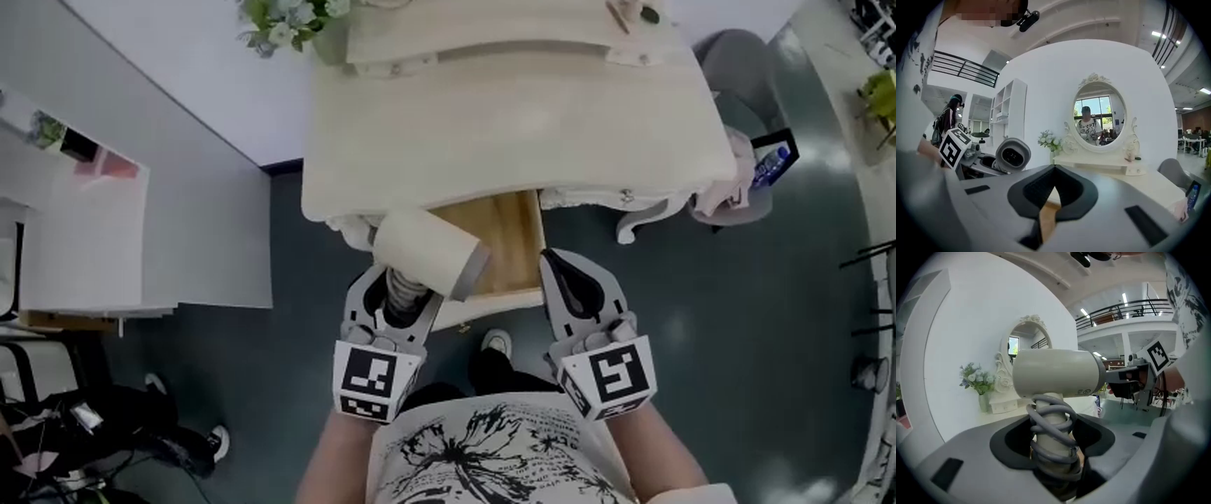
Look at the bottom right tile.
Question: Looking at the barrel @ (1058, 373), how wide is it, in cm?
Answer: 5.0 centimeters wide.

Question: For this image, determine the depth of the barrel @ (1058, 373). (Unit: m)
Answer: Roughly 0.075 meters from the viewpoint.

